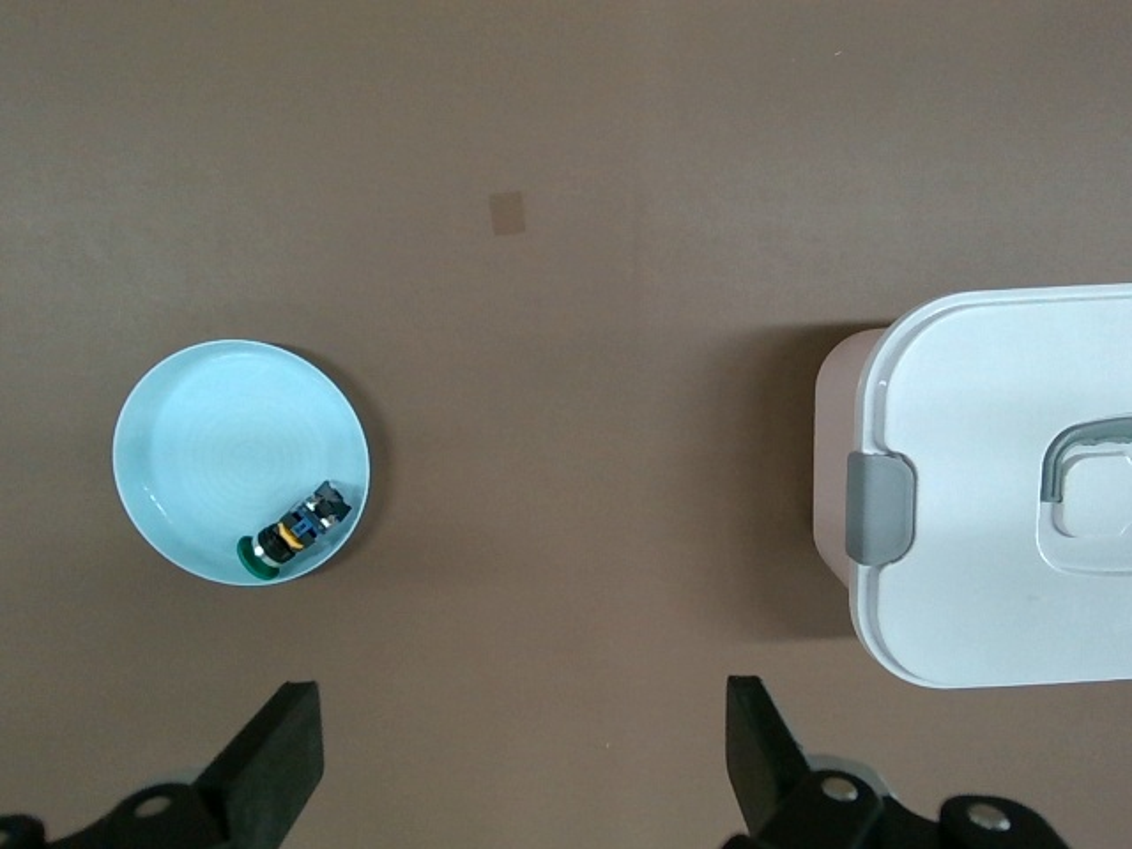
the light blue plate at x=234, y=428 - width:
0.184m
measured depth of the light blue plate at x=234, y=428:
0.512m
